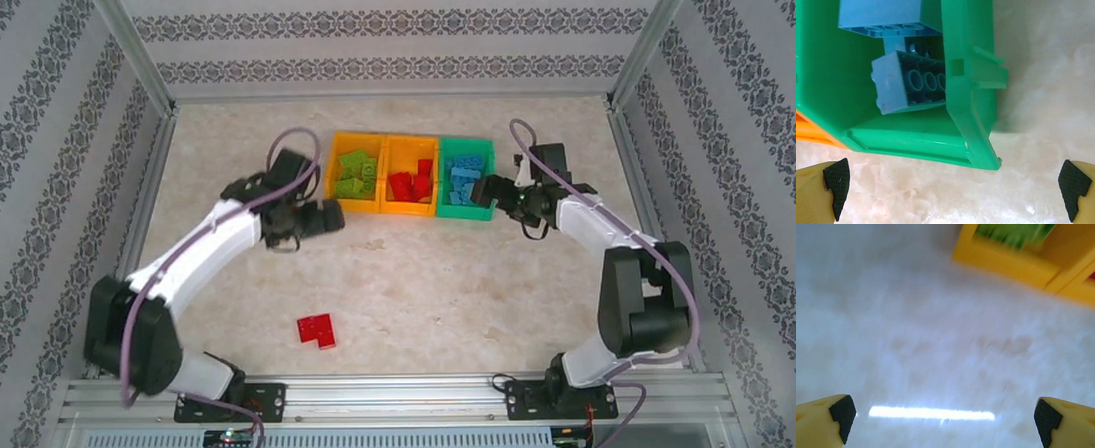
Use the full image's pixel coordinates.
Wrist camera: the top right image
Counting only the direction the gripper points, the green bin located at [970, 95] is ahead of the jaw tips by 1.0 centimeters.
